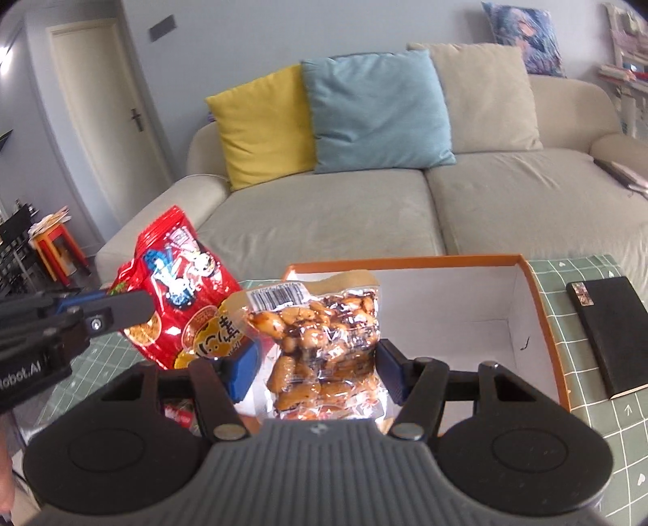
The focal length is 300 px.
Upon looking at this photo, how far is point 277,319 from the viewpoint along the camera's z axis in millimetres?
126

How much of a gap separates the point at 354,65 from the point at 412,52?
0.202 metres

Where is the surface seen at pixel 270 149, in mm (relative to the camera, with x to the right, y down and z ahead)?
(-179, -434, 990)

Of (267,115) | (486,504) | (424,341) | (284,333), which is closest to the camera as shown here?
(486,504)

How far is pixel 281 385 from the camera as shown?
0.390ft

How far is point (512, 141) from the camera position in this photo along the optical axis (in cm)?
76.1

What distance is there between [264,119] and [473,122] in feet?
2.288

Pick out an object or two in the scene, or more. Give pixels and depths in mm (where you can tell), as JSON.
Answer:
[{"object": "clear peanut packet", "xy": [324, 340]}, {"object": "red snack bag", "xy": [178, 287], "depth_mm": 162}, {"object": "black notebook", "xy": [608, 331]}, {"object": "green checked tablecloth", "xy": [587, 417]}, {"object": "orange box", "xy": [539, 307], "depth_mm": 244}]

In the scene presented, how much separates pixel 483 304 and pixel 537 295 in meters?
0.099

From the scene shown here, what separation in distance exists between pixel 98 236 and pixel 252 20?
1.920 metres

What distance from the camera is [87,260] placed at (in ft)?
6.781

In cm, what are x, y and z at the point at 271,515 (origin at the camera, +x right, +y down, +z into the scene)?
(-0.8, 3.6, 3.4)

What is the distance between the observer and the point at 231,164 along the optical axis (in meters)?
1.052

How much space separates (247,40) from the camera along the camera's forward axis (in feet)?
3.298

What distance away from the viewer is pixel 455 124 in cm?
78.8

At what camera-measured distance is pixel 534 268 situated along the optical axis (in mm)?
423

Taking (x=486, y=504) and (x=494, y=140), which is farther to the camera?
(x=494, y=140)

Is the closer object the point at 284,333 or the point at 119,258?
the point at 284,333
